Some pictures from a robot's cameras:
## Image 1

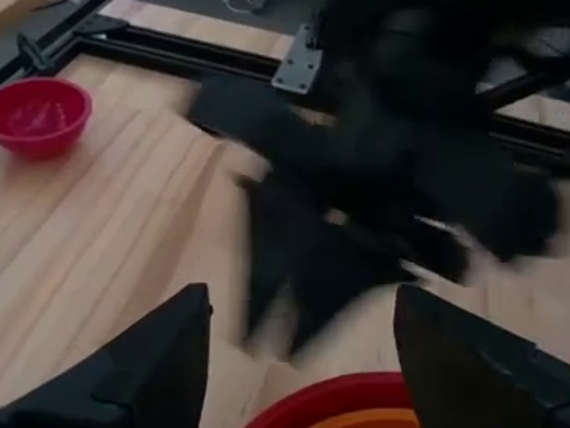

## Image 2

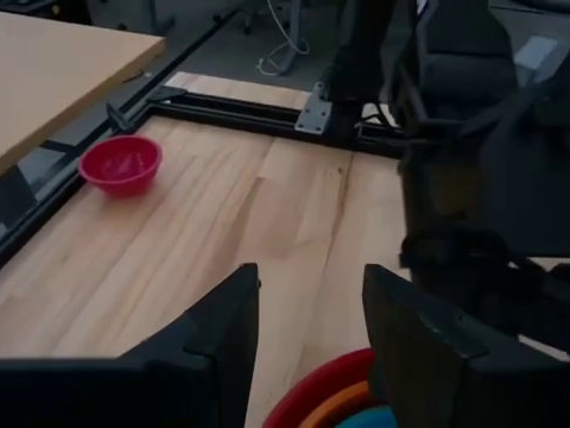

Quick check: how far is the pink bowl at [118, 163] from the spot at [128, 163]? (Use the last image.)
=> 1.4 cm.
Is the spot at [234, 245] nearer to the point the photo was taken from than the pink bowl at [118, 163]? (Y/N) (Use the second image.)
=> Y.
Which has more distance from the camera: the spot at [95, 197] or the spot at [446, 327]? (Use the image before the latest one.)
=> The spot at [95, 197].
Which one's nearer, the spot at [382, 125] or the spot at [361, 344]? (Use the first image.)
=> The spot at [382, 125].
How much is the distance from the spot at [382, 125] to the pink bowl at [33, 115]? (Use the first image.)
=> 50.8 cm.
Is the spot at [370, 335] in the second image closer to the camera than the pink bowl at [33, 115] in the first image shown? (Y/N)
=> Y.
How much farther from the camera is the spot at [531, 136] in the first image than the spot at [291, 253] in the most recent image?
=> 16.5 cm.
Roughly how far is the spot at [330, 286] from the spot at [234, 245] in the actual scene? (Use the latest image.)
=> 13.7 cm.
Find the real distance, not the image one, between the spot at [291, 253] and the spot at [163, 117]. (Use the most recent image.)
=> 40.3 cm.
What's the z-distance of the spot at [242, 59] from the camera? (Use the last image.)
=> 280.3 cm.
